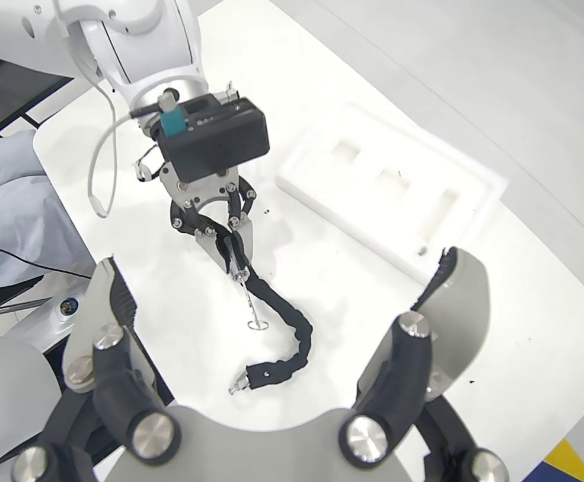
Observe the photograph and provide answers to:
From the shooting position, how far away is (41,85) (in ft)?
2.62

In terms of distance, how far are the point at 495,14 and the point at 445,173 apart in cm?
153.3

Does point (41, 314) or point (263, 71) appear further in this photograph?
point (41, 314)

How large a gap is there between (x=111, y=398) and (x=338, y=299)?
403mm

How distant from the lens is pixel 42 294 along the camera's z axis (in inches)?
27.58

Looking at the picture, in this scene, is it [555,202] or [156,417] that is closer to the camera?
[156,417]

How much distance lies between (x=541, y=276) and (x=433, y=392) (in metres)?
0.51

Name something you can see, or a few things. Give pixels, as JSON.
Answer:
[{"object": "trailing cable", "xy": [302, 328]}]

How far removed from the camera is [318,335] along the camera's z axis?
0.43 m

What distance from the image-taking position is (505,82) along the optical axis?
1242 millimetres

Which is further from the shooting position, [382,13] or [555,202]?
[382,13]

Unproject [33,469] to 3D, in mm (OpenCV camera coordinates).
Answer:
(-61, 54, 57)

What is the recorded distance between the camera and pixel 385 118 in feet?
1.60

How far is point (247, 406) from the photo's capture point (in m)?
0.41

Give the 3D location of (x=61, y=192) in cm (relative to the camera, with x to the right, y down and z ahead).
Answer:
(-43.8, -9.4, 49.9)

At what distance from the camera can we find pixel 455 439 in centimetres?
7.5

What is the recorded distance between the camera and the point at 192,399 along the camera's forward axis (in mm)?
413

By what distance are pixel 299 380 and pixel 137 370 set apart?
1.272 feet
